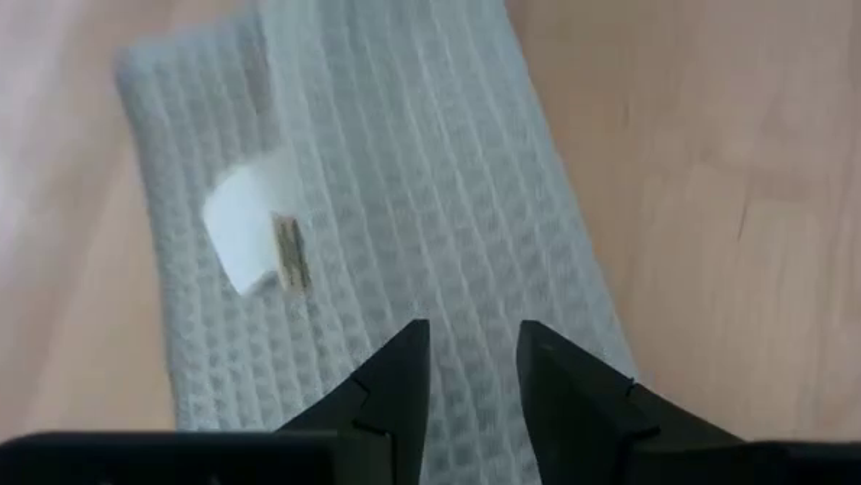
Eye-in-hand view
The grey towel seen at (376, 84): still ahead of the fingertips after they advance 0.04 m in the direction they face?
A: Yes
B: No
A
Please say if the grey towel seen at (376, 84) is on the left or right of the tool.
A: left
B: right
A
In the wrist image, what vertical offset does the grey towel seen at (376, 84) have from the end effector's pointing axis?
A: up: 0.058 m
B: down: 0.058 m
A
